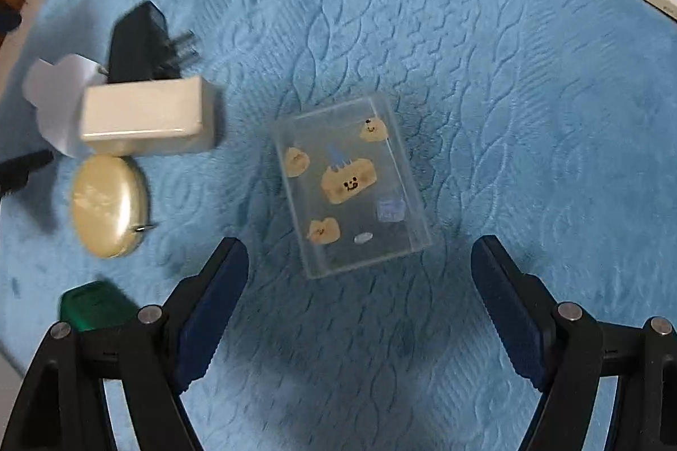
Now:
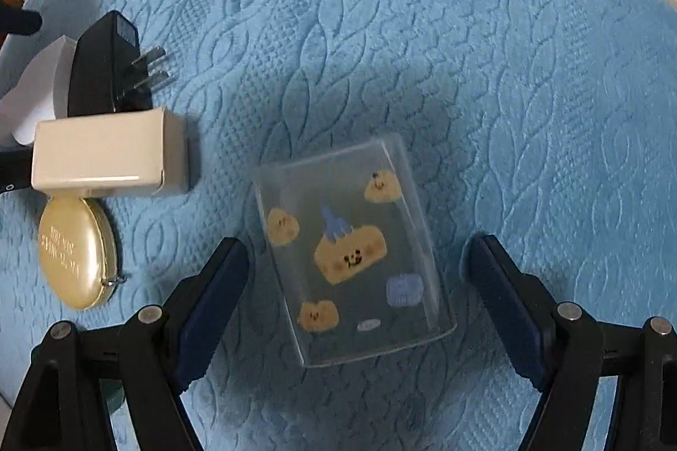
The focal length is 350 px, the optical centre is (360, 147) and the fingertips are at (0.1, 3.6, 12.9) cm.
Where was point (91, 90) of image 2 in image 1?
[131, 63]
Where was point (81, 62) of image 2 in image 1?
[120, 41]
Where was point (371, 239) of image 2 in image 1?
[364, 169]
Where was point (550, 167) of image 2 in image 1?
[513, 127]
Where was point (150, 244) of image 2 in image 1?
[177, 195]
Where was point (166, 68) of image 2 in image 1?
[194, 48]
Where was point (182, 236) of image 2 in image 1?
[207, 186]
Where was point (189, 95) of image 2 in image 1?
[214, 71]
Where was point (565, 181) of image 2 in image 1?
[527, 138]
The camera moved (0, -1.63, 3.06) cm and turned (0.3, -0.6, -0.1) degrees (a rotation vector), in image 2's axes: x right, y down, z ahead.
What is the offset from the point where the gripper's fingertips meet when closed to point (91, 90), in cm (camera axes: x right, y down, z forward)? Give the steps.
In image 1: (131, 63)
Lens distortion: too large to triangulate
Depth by eye: about 11.1 cm
Right of the camera: about -11.1 cm
Down from the camera: about -2.4 cm
From the fingertips = (right, down, depth) - fingertips = (-11.1, -2.4, 11.1) - (0.1, 3.6, 12.9) = (-11.2, -6.0, -1.8) cm
Between the fingers? no
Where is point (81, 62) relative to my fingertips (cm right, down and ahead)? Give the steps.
In image 1: (120, 41)
Lens distortion: too large to triangulate
Depth by eye: about 11.6 cm
Right of the camera: about -12.6 cm
Down from the camera: about -3.8 cm
From the fingertips = (right, down, depth) - fingertips = (-12.6, -3.8, 11.6) - (0.1, 3.6, 12.9) = (-12.7, -7.4, -1.3) cm
Between the fingers? no
